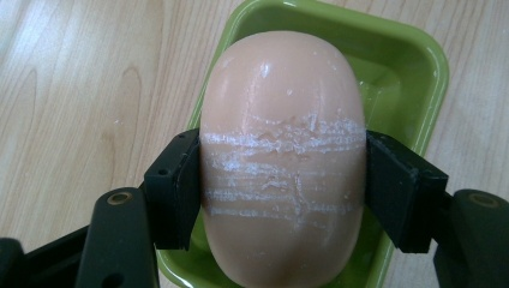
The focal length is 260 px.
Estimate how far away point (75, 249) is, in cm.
6.5
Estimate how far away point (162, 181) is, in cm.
6.8
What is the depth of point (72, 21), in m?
0.16
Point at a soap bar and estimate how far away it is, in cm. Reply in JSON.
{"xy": [283, 129], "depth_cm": 7.7}
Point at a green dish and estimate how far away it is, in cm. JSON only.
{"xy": [393, 53], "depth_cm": 11.3}
